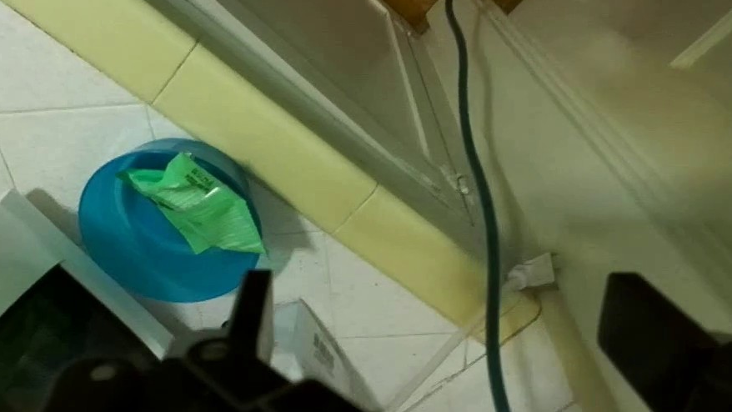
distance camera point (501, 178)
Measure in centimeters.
67.0 centimeters, roughly.

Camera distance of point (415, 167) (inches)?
It's 21.7 inches away.

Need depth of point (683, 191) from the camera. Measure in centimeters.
It's 62.2 centimeters away.

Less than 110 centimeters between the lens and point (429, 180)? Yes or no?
yes

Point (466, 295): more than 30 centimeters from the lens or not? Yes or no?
yes

